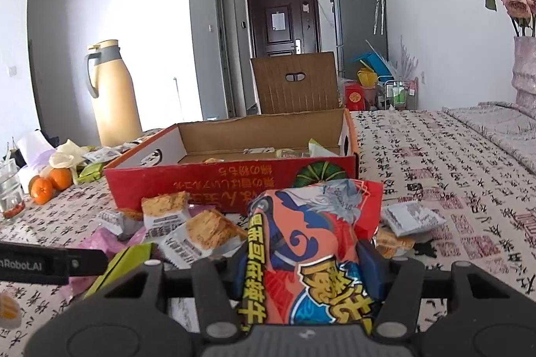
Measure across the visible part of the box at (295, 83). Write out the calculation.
Physical size ≈ 37.7 cm
Edge pixels: (256, 86), (336, 80)
Size in the image = sqrt((336 - 256)^2 + (86 - 80)^2) = 80 px
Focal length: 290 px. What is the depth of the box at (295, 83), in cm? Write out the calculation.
Depth = focal length * physical size / size in the image = 290 * 37.7 / 80 = 136.7 cm
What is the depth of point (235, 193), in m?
0.315
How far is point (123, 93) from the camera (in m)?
0.672
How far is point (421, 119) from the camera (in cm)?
67.8
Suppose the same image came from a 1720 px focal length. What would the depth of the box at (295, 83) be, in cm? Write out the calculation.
Depth = focal length * physical size / size in the image = 1720 * 37.7 / 80 = 810.6 cm
